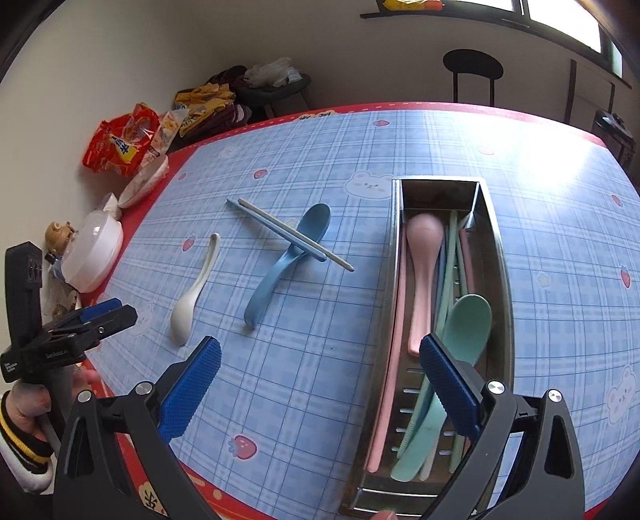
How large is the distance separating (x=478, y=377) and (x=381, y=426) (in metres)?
0.105

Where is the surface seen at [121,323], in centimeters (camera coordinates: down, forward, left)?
(4.9, 15.6, 16.7)

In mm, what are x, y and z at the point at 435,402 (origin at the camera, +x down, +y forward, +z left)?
(92, 133, -79)

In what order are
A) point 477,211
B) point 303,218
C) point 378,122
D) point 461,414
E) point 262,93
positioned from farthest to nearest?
point 262,93 → point 378,122 → point 303,218 → point 477,211 → point 461,414

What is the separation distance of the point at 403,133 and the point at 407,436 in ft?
1.282

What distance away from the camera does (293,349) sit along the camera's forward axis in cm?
20.9

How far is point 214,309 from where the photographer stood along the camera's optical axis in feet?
0.852

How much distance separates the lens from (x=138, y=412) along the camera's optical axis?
0.049 metres

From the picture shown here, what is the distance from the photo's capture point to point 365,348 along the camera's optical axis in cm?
19.2

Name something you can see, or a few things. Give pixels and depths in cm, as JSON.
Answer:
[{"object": "steel utensil tray", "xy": [492, 259], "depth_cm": 16.8}, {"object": "pink spoon", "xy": [423, 272], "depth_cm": 20.0}, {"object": "white spoon", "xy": [192, 296], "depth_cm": 26.8}, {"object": "green spoon", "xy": [460, 344], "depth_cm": 15.0}]

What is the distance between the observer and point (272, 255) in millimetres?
275

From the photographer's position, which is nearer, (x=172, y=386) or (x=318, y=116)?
(x=172, y=386)

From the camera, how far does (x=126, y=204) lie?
1.643 feet

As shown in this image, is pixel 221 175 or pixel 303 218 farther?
pixel 221 175

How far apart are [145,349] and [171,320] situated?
0.078m

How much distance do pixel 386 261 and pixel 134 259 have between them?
1.497ft

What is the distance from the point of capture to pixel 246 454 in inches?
6.48

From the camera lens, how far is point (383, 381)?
13.9 centimetres
